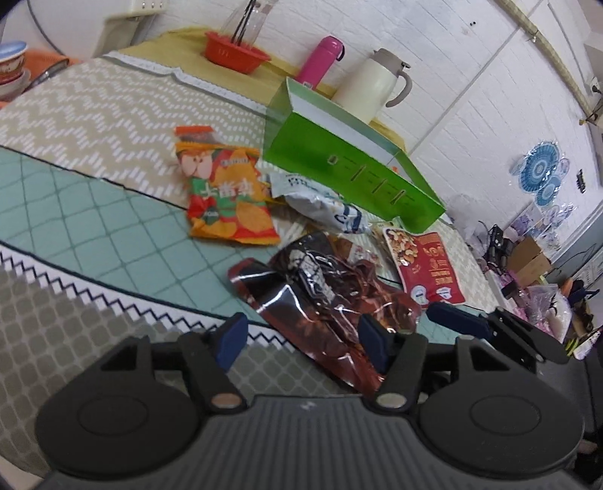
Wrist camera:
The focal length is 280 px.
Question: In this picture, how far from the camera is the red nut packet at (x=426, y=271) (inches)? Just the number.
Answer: 12.6

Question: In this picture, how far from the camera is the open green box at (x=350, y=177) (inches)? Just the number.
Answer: 13.3

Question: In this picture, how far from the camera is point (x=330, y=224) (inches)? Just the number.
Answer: 10.0

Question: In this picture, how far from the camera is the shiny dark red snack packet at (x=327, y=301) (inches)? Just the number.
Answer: 7.4

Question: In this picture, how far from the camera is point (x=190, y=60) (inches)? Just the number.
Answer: 17.1

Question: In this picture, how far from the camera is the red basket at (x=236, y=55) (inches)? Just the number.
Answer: 19.5

